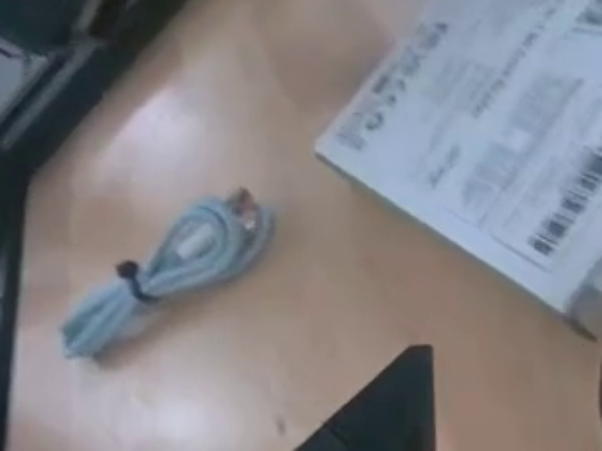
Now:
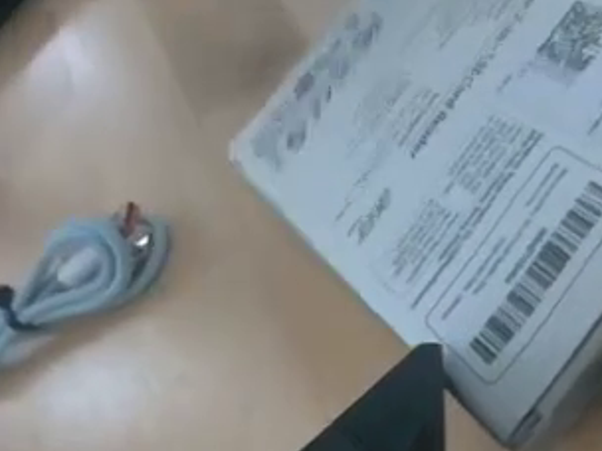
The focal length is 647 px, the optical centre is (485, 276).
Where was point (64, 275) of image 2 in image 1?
[183, 250]
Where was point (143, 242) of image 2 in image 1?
[251, 225]
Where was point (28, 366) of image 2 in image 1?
[144, 338]
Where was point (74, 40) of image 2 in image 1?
[196, 65]
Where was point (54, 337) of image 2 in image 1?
[168, 311]
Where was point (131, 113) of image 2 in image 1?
[244, 120]
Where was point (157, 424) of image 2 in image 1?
[257, 378]
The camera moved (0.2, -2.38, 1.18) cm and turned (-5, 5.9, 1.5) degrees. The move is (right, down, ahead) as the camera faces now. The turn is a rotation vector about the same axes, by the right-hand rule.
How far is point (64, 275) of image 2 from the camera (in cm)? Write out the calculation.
Match in image 1: (183, 250)
Lens distortion: small
Corrected for the turn = (183, 250) rotated by (5, -5.9, -1.5) degrees = (93, 199)
Disparity in y = 199 − 275 = -76 px
Pixels from centre = 199 − 276 = -77 px
Depth = (focal length × move down − pixels from centre × move ahead) ÷ disparity = (647 × (-2.38) − (-77) × 1.18) ÷ (-76) = (-1539.86 − (-90.86)) ÷ (-76) = -1449 ÷ (-76) = 19.1 cm
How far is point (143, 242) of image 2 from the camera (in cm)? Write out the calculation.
Match in image 1: (251, 225)
Lens distortion: small
Corrected for the turn = (251, 225) rotated by (5, -5.9, -1.5) degrees = (167, 171)
Disparity in y = 171 − 242 = -71 px
Pixels from centre = 171 − 276 = -105 px
Depth = (focal length × move down − pixels from centre × move ahead) ÷ disparity = (647 × (-2.38) − (-105) × 1.18) ÷ (-71) = (-1539.86 − (-123.9)) ÷ (-71) = -1415.96 ÷ (-71) = 19.9 cm
